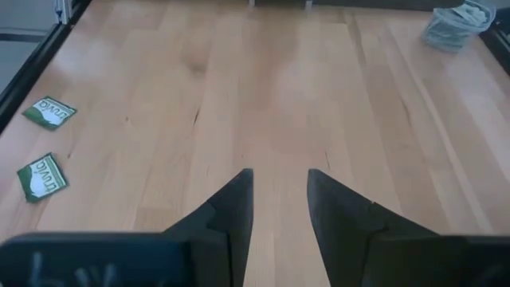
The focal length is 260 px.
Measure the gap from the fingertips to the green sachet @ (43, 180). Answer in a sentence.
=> Measured from the fingertips, the green sachet @ (43, 180) is 29.2 centimetres away.
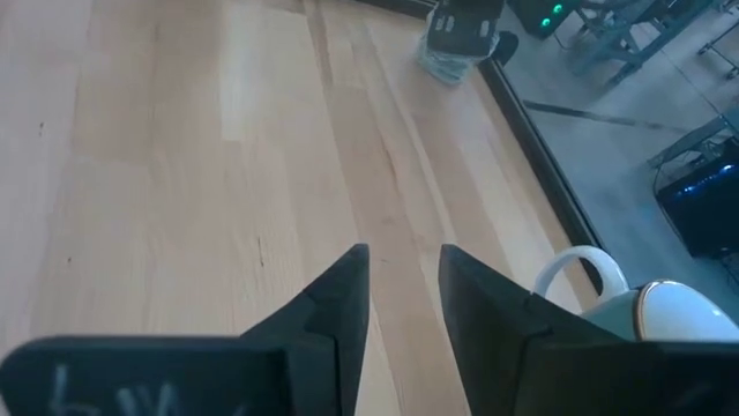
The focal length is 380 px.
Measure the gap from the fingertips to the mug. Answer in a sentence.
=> Measured from the fingertips, the mug is 16.8 centimetres away.
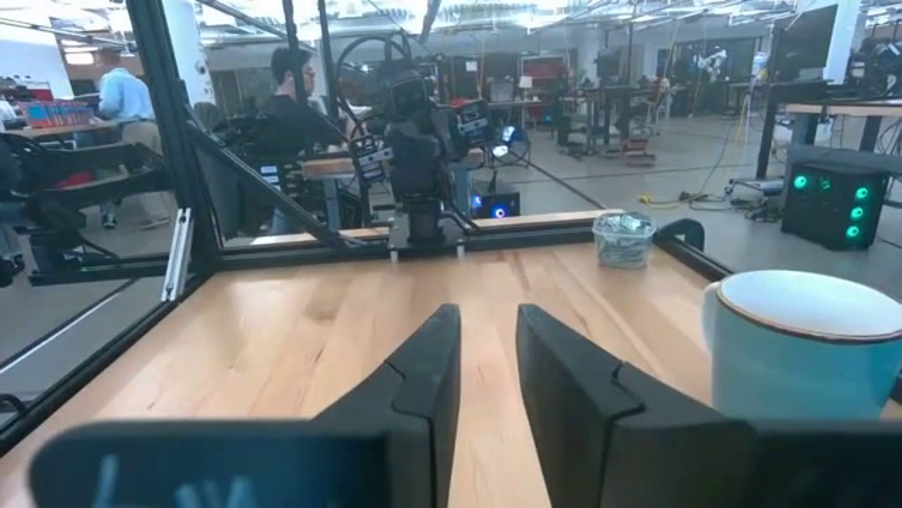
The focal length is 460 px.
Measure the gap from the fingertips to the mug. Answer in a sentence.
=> Measured from the fingertips, the mug is 23.1 centimetres away.
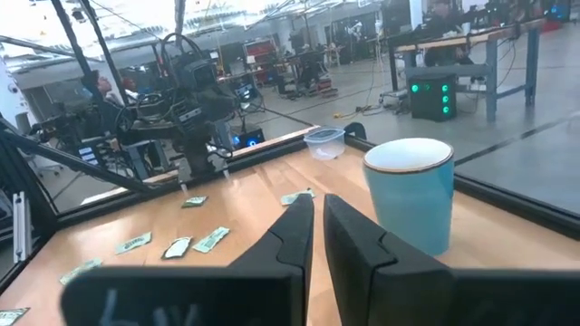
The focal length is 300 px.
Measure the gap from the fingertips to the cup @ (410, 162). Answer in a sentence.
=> Measured from the fingertips, the cup @ (410, 162) is 22.9 centimetres away.
